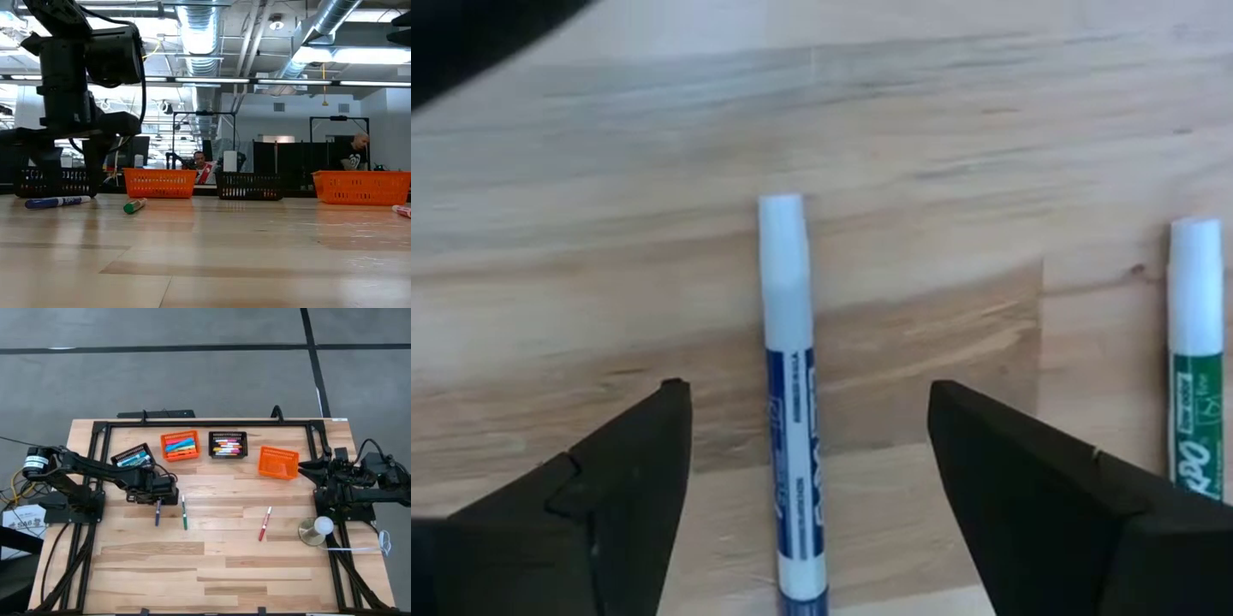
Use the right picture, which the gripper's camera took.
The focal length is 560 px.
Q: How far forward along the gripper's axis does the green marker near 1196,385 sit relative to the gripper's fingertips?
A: 1.7 centimeters
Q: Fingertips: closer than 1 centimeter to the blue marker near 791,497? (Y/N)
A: N
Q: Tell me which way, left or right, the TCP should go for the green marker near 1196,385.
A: Right
